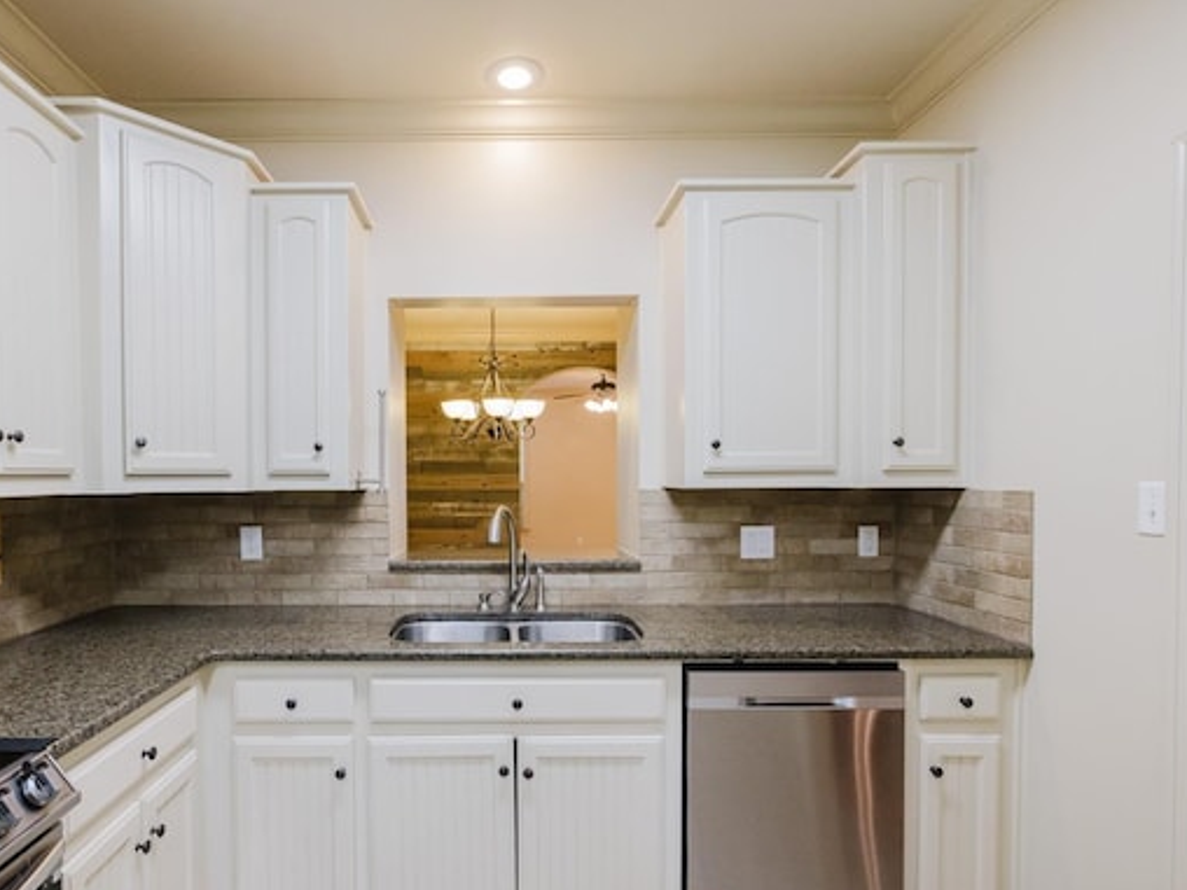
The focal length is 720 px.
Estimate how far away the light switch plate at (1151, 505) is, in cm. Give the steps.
Endpoints: (1152, 480), (1151, 536)
Physical span ~ 12.3 cm
Span in the image = sqrt((1152 - 1151)**2 + (536 - 480)**2) = 56 px
Depth = focal length * physical span / span in the image = 720 * 12.3 / 56 = 158.1 cm
